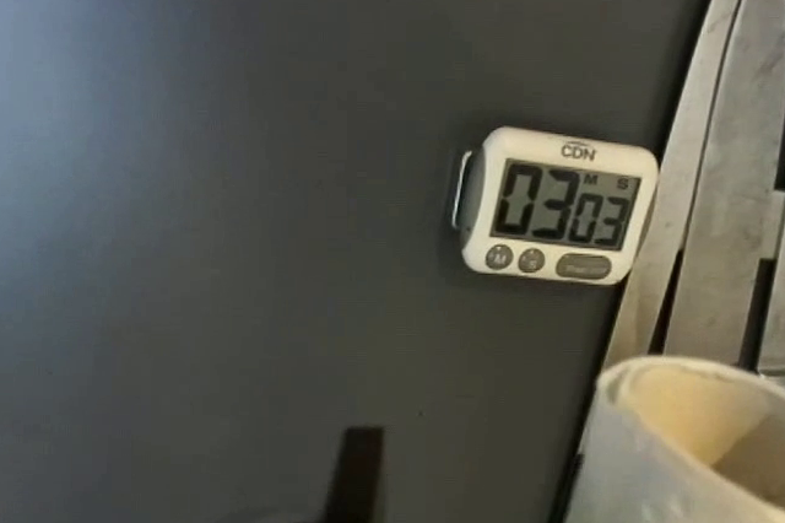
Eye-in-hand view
Q1. Set the gripper width for the timer: how wide is it?
A1. Around 0.084 m.

Q2. Give me the depth of the timer.
A2. Around 0.384 m.

